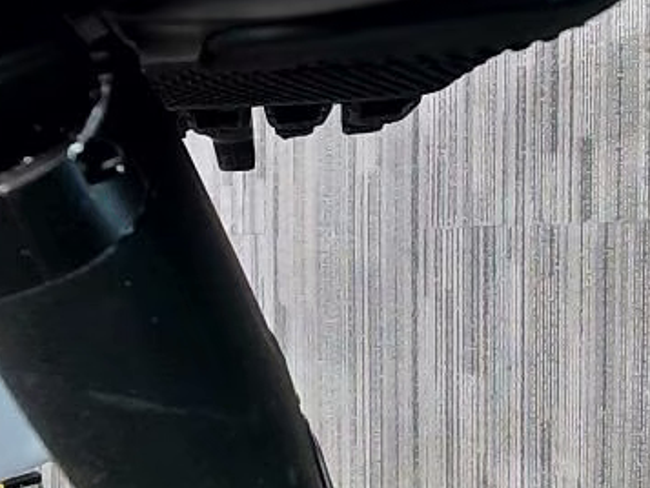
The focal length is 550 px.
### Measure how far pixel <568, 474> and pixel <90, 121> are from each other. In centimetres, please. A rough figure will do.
70 cm

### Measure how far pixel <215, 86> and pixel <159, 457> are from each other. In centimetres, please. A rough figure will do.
6 cm

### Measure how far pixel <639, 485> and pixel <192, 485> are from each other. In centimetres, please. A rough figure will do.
64 cm

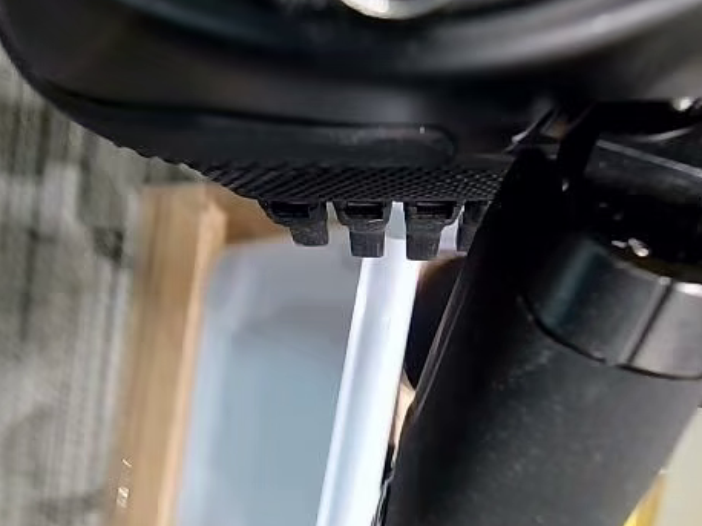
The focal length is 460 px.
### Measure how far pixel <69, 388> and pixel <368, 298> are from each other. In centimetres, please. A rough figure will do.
48 cm

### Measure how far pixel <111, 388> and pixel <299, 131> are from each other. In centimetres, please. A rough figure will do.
65 cm

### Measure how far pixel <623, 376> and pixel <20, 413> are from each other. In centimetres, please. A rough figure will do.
66 cm

